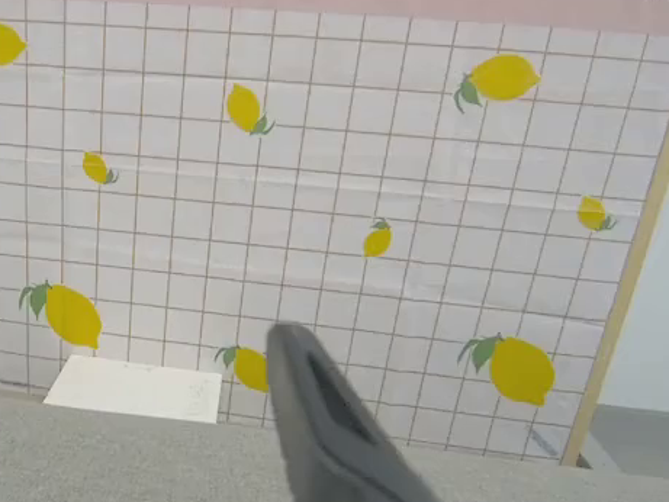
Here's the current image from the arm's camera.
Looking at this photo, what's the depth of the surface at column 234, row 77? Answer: 0.853 m
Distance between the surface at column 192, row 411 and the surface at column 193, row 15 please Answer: 0.473 m
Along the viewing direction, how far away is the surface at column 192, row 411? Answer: 0.865 m
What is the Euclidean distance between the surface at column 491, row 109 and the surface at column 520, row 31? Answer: 0.085 m
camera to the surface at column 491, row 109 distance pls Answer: 0.900 m
